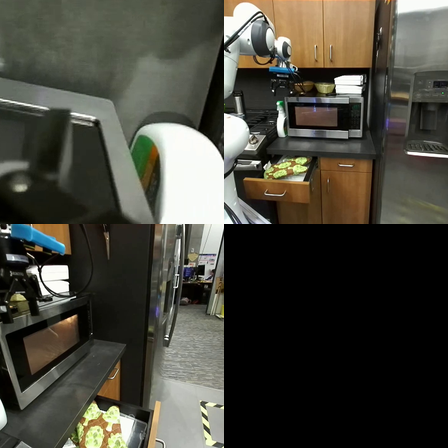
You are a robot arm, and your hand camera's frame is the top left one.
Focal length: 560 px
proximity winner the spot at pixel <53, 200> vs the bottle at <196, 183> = The spot at pixel <53, 200>.
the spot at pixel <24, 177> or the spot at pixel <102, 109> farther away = The spot at pixel <102, 109>.
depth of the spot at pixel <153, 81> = 493 mm.
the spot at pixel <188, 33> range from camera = 482 mm.
